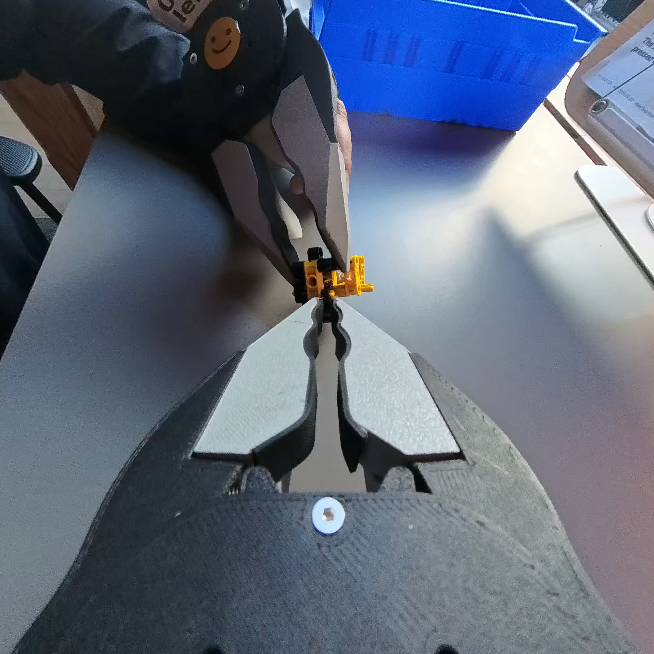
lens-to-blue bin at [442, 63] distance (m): 0.299
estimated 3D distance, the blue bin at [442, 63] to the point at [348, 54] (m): 0.104
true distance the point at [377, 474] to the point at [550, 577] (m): 0.036
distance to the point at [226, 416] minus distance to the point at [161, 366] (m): -0.100
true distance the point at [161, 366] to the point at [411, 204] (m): 0.262
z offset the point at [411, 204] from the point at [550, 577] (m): 0.232
